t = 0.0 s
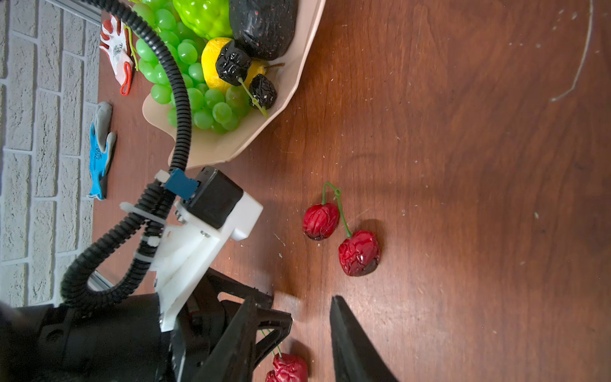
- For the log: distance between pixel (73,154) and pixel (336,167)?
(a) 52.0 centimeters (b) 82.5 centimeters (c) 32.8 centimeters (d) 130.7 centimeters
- (b)
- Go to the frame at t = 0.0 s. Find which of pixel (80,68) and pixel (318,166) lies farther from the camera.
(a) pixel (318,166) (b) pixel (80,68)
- (b)
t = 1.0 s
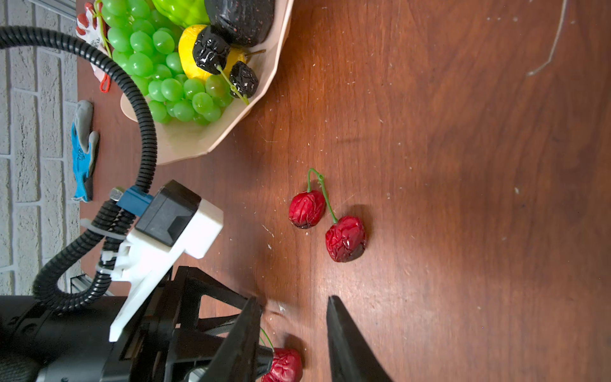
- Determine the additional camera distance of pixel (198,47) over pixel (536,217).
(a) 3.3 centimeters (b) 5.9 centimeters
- (b)
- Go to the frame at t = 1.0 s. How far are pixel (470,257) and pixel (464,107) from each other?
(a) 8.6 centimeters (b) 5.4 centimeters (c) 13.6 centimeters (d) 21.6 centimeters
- (a)
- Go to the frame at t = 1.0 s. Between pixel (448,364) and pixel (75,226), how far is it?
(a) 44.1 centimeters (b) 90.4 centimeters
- (b)
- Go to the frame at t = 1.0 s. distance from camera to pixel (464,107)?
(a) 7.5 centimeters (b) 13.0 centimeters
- (b)
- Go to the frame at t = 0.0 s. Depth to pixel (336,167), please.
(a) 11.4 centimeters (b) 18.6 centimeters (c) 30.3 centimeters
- (b)
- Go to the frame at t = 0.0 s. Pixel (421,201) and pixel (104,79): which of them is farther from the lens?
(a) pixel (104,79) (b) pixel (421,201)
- (a)
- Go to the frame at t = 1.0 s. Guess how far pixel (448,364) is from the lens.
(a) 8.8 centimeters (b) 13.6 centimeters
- (b)
